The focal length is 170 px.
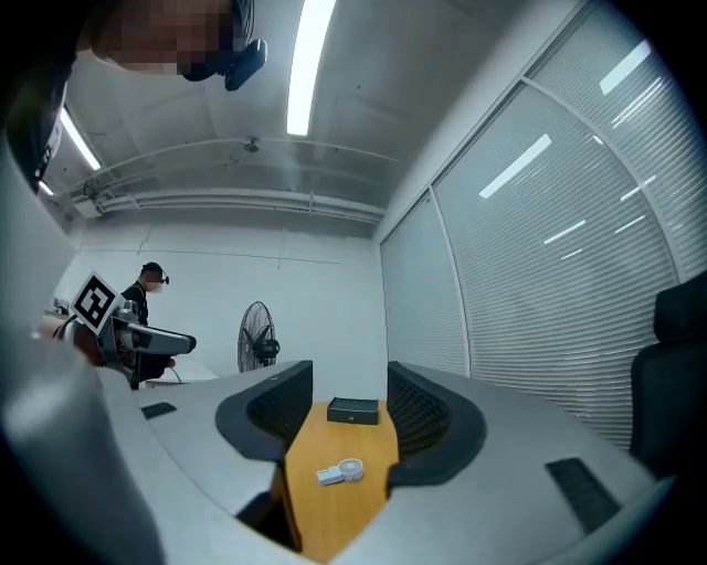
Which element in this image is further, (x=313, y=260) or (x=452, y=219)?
(x=313, y=260)

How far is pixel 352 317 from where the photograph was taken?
211.0cm

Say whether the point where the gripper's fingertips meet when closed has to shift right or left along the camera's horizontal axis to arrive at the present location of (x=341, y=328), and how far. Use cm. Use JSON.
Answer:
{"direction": "left", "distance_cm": 12.4}

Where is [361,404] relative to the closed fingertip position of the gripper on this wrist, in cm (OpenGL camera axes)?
(5.7, -60.5, -64.9)

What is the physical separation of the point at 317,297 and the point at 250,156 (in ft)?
7.98

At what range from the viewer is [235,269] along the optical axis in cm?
202.3

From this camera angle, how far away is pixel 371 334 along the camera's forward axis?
206.4cm

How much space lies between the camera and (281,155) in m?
2.13

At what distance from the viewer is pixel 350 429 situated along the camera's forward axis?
0.60 meters

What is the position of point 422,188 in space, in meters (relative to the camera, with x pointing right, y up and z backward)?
(0.684, 0.893, -1.436)

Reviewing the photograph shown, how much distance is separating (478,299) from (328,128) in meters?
2.66

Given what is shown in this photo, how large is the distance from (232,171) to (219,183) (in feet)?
1.03

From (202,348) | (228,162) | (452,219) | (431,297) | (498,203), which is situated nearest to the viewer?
(498,203)

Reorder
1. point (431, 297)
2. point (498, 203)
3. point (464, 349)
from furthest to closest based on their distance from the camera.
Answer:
point (431, 297)
point (464, 349)
point (498, 203)

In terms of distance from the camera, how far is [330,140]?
78.90 inches

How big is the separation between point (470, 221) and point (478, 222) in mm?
74

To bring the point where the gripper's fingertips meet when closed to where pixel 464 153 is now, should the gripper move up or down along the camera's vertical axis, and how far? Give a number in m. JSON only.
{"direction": "up", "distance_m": 1.001}

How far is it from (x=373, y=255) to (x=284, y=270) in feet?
4.37

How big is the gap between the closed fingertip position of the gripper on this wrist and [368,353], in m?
2.06

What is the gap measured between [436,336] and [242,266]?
242.9cm

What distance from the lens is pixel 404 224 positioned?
1.77 m

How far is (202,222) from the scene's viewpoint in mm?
2128

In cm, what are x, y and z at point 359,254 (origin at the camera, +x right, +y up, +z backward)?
(11.0, 38.5, -251.4)

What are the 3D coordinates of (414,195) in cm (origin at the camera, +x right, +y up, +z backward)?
(64.5, 86.6, -155.8)

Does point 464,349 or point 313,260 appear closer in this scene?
point 464,349

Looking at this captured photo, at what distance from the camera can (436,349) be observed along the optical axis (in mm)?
1149

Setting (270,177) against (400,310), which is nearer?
(400,310)
